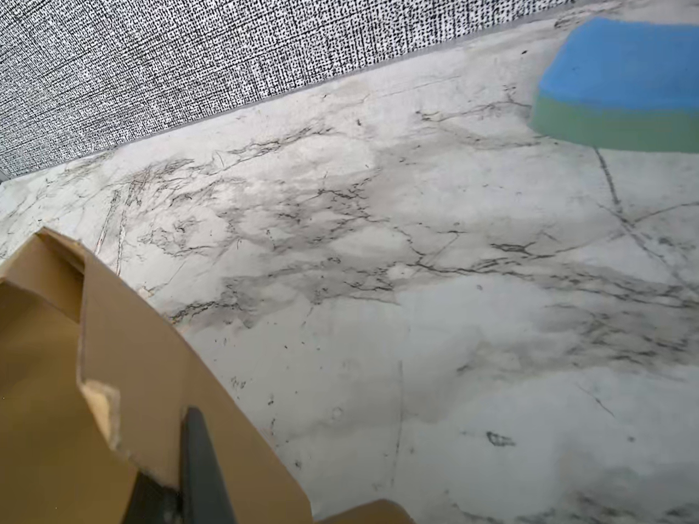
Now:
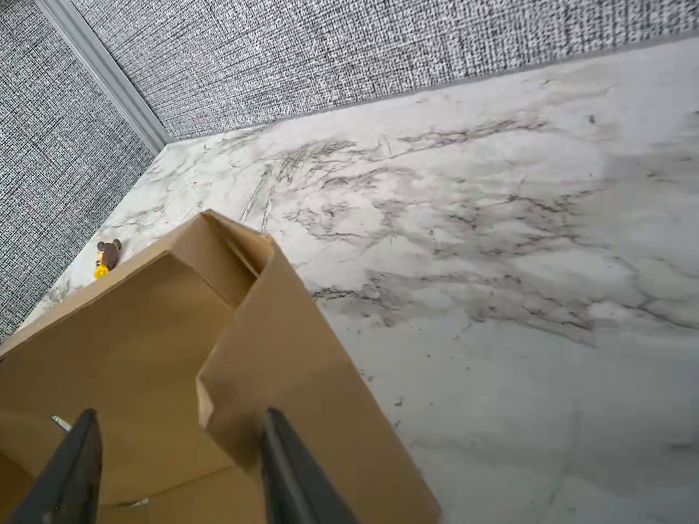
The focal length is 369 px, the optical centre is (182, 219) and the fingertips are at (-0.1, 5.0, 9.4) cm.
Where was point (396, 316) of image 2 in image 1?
[253, 316]
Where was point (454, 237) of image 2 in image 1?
[286, 232]
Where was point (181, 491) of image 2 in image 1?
out of view
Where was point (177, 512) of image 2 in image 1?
out of view
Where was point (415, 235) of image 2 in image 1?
[256, 237]
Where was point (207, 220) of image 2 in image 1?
[43, 240]
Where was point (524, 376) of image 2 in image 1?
[358, 343]
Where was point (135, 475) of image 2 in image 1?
out of view
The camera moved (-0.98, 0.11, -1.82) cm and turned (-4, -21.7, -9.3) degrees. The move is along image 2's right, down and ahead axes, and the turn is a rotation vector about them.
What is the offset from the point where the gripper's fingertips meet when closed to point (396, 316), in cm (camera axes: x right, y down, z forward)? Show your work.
Match in image 1: (253, 316)
Lens distortion: small
With the camera's turn undone = (253, 316) rotated by (4, 21.7, 9.3) degrees = (396, 325)
Shift in y = 325 − 316 = 9 px, too small to triangulate
Depth ≈ 23.6 cm
Right of the camera ≈ 13.7 cm
Down from the camera ≈ 5.8 cm
From the fingertips = (right, down, depth) − fingertips = (13.7, 5.8, 23.6) − (-0.1, 5.0, 9.4) = (13.8, 0.8, 14.2) cm
Would closing now pinch that exact spot? no
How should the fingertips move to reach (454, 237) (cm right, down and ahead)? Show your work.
Match in image 1: (286, 232)
Lens distortion: small
With the camera's turn undone = (286, 232) rotated by (4, 21.7, 9.3) degrees = (461, 239)
Shift in x = 461 − 454 = 7 px, too small to triangulate
Depth ≈ 24.7 cm
Right of the camera = (x − centre x) × depth / focal length = (454 − 182) × 24.7 / 369 = 18.2 cm
Down from the camera = (y − centre y) × depth / focal length = (237 − 219) × 24.7 / 369 = 1.2 cm
From the fingertips = (right, down, depth) − fingertips = (18.2, 1.2, 24.7) − (-0.1, 5.0, 9.4) = (18.3, -3.8, 15.3) cm
Would closing now pinch that exact spot? no
